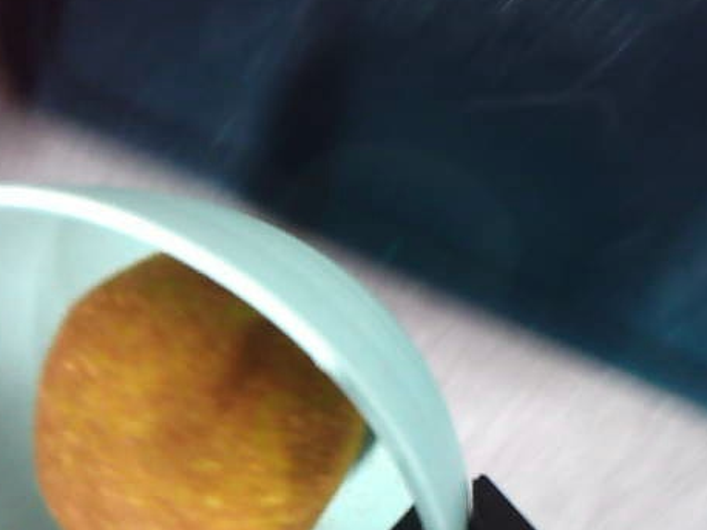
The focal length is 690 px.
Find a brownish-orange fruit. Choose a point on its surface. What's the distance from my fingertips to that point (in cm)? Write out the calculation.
Where the fingertips would meet: at (464, 500), depth: about 12.3 cm
Brownish-orange fruit: at (196, 444), depth: about 11.5 cm
Ahead = object depth - fingertip depth = 11.5 - 12.3 = -0.8 cm
Right of the fingertips: about -4.4 cm
Down from the fingertips: about -1.1 cm
Total distance = sqrt(ahead^2 + right^2 + down^2) = sqrt((-0.8)^2 + (-4.4)^2 + (-1.1)^2) = 4.6 cm
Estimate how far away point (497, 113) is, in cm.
19.4
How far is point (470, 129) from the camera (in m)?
0.196
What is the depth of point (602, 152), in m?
0.194
